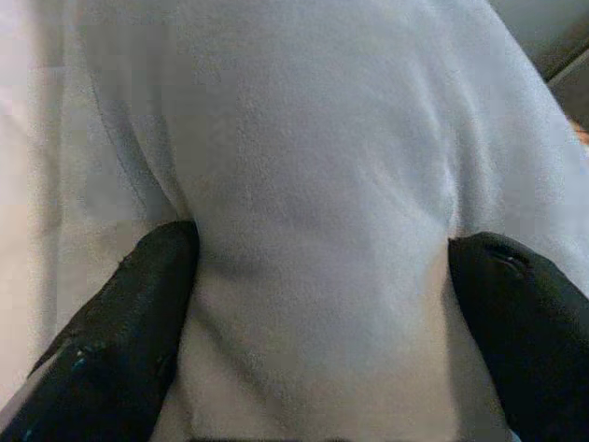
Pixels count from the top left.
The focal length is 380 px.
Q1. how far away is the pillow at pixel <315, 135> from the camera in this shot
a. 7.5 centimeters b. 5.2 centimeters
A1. a. 7.5 centimeters

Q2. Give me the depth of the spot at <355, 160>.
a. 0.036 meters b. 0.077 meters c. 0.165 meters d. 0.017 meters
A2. b. 0.077 meters

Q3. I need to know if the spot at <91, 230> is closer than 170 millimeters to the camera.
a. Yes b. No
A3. a. Yes

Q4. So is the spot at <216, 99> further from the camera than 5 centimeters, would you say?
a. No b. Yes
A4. b. Yes

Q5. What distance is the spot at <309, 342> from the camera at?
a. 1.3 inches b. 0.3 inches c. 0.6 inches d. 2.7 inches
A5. d. 2.7 inches

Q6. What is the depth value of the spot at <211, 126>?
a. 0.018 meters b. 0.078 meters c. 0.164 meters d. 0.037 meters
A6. b. 0.078 meters

